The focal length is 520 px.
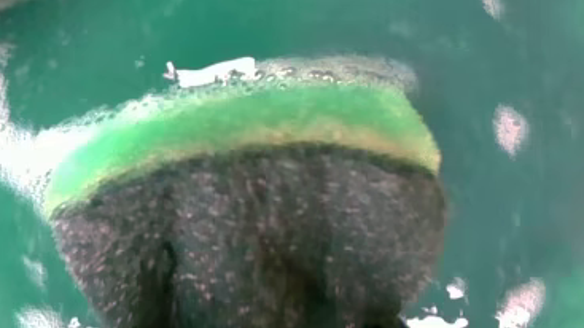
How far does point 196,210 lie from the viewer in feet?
0.237

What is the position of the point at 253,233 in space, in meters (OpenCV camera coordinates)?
(-0.005, 0.010, 0.073)

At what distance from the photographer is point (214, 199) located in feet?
0.237

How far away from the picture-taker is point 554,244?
10.8 centimetres

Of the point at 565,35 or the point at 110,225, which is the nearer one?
the point at 110,225

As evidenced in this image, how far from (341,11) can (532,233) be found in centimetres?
6.0

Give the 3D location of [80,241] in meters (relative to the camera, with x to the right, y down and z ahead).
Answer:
(-0.030, 0.011, 0.072)

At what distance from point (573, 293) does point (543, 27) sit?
0.188ft

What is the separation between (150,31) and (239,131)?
0.022m

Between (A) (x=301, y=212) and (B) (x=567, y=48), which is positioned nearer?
(A) (x=301, y=212)

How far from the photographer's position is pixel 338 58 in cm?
8.7

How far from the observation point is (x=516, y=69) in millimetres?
95

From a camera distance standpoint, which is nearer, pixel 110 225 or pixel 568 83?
pixel 110 225

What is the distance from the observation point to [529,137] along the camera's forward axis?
10.0 cm

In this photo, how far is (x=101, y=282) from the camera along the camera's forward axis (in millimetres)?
73

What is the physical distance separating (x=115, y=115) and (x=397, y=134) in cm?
4.7

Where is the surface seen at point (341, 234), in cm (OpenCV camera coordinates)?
(0.7, 1.0, 7.6)

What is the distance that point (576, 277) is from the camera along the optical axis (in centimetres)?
11.2

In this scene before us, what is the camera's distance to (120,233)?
0.072 metres

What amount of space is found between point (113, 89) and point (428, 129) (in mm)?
55

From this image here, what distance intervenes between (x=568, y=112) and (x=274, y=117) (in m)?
0.058
